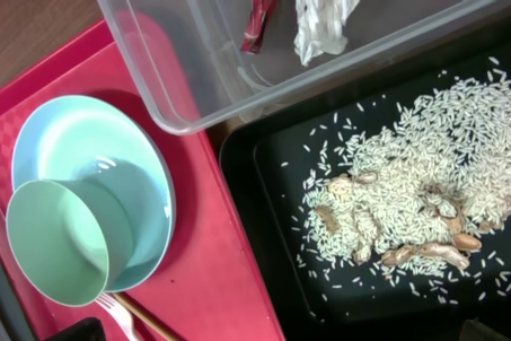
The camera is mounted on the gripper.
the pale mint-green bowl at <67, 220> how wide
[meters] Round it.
0.12 m

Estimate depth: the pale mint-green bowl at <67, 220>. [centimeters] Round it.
37 cm

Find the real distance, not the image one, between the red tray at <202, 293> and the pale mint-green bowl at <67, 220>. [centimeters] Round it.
16 cm

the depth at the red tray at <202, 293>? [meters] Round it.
0.34 m

